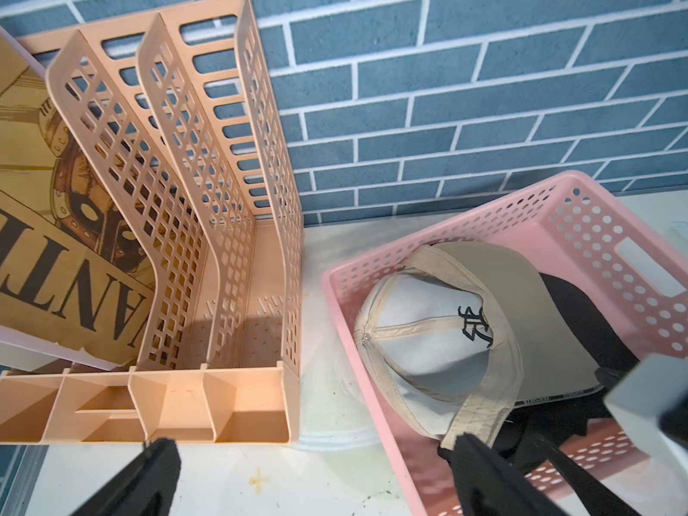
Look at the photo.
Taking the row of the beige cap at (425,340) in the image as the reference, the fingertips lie below it.
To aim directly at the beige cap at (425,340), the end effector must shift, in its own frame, down.
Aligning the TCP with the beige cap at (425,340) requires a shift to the right.
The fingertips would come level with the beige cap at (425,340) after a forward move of 19 cm.
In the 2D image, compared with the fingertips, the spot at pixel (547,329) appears higher.
